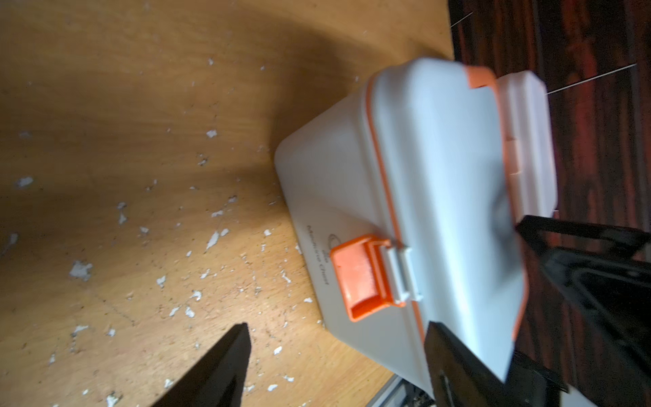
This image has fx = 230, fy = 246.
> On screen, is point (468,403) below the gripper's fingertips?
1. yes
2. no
1
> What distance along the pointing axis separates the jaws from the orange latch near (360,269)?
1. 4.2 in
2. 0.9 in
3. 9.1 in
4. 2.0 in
4
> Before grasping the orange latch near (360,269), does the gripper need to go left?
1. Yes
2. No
2
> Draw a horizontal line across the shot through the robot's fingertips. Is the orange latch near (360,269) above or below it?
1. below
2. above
2
